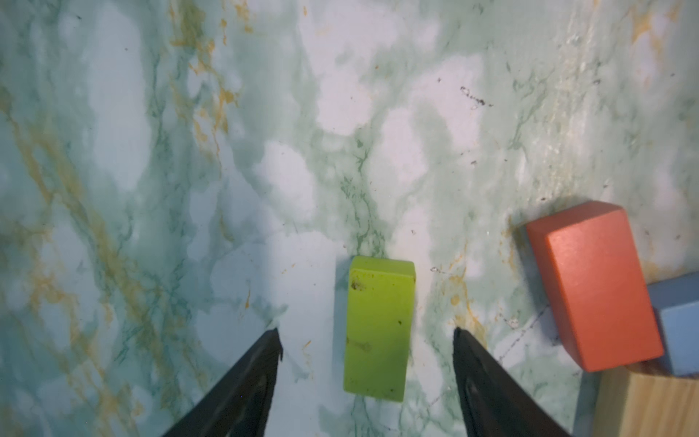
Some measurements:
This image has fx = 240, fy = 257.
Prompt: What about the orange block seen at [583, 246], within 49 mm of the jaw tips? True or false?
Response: false

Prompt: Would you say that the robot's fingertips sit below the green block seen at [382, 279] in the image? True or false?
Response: true

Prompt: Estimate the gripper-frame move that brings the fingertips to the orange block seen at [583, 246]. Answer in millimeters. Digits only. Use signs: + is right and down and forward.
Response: 83, -34, 12

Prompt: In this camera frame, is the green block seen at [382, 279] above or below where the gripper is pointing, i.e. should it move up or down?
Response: up

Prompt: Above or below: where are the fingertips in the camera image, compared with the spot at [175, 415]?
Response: above

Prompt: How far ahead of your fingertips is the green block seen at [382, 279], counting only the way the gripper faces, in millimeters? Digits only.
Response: 16

